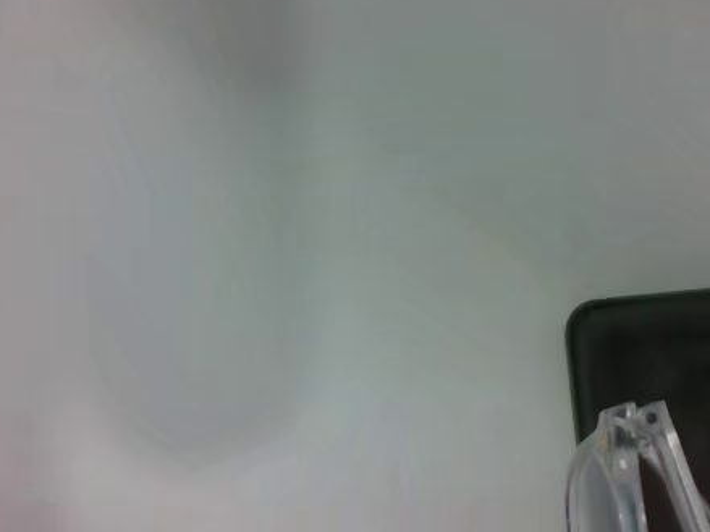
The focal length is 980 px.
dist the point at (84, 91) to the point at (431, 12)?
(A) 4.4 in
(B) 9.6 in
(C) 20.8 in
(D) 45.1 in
(A) 4.4 in
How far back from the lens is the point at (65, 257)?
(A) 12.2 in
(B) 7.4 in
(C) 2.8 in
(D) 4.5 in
(A) 12.2 in
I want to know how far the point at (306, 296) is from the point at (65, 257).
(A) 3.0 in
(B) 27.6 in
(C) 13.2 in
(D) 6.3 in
(A) 3.0 in
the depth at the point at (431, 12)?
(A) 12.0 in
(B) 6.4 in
(A) 12.0 in
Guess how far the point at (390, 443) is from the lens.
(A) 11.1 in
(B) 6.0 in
(A) 11.1 in
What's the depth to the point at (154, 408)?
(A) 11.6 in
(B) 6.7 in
(A) 11.6 in
